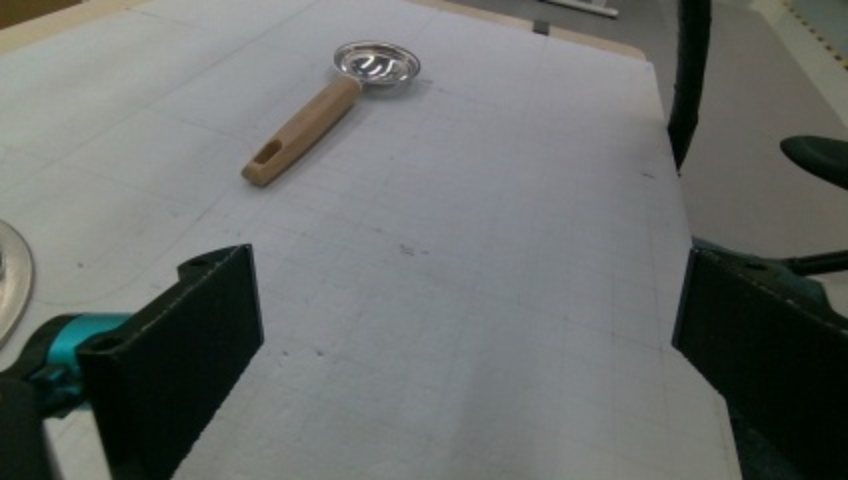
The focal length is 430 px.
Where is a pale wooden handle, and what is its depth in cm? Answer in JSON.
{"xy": [313, 121], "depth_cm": 28.4}
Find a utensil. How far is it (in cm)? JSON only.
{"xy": [373, 63], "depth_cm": 36.4}
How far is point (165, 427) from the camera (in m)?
0.07
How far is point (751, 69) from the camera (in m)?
2.24
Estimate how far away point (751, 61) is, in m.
2.33
